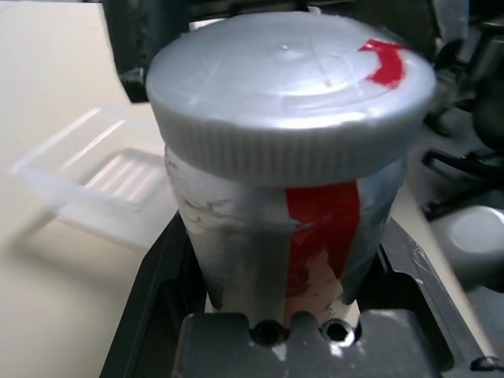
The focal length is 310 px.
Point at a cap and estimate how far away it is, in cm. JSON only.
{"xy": [282, 98], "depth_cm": 5.4}
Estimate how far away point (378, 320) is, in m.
0.064
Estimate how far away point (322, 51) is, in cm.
6.5
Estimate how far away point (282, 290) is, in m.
0.076
